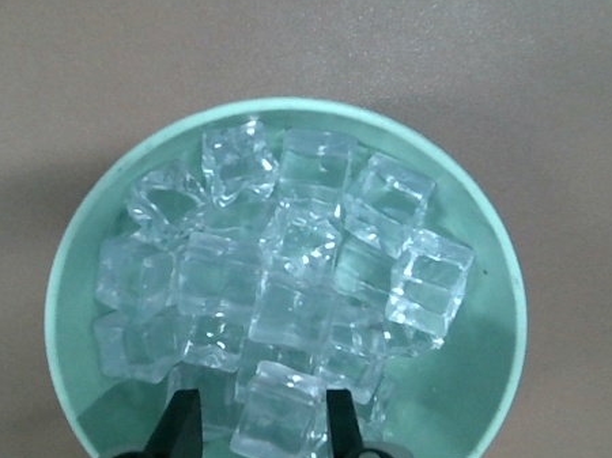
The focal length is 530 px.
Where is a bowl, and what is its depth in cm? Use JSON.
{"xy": [454, 393], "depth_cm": 16.7}
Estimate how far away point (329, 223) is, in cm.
16.4
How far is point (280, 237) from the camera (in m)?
0.164
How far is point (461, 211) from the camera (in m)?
0.151
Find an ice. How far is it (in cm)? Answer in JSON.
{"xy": [385, 200], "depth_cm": 16.1}
